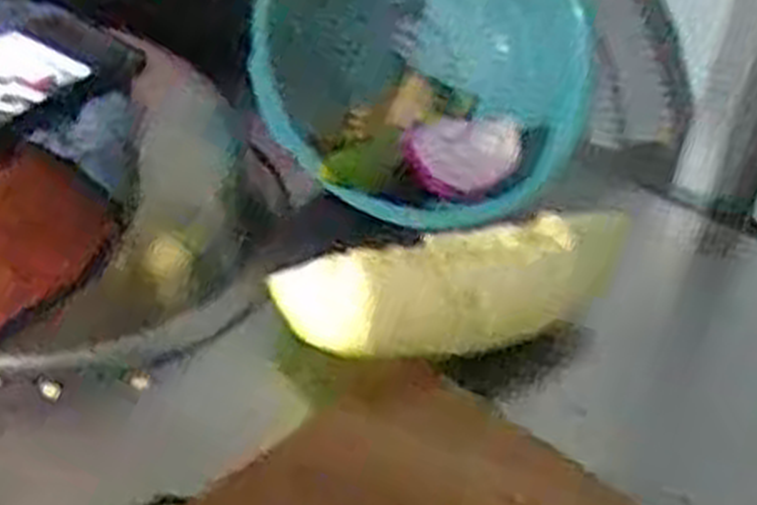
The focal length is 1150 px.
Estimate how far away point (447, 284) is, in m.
0.71
